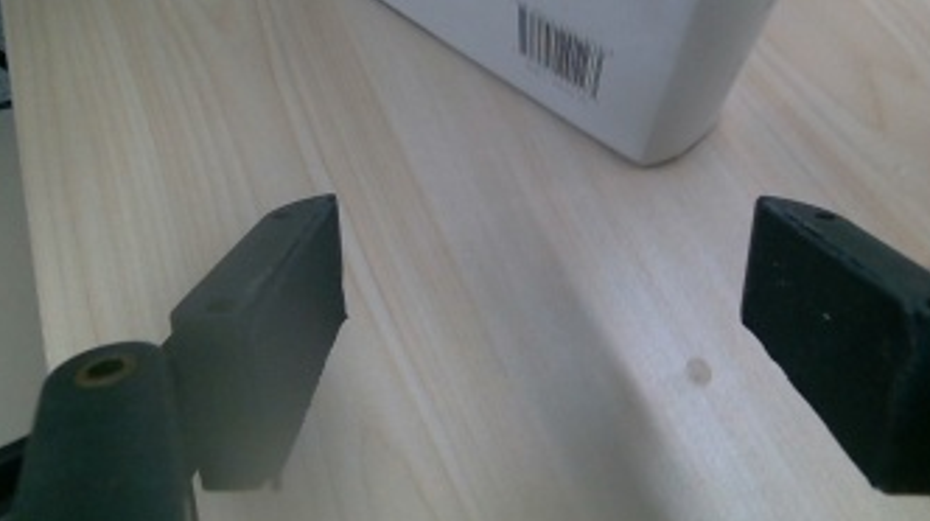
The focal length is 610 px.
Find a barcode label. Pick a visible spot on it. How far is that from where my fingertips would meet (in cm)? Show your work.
Where the fingertips would meet: pixel (537, 233), depth ≈ 11.2 cm
Barcode label: pixel (553, 49), depth ≈ 15.9 cm
Ahead = object depth − fingertip depth = 15.9 − 11.2 = 4.7 cm
Right of the fingertips ≈ 0.8 cm
Down from the fingertips ≈ -4.5 cm
Distance = √(ahead² + right² + down²) = √(4.7² + 0.8² + (-4.5)²) = 6.6 cm
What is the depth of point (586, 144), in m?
0.18
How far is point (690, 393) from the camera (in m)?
0.15
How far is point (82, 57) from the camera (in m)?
0.20
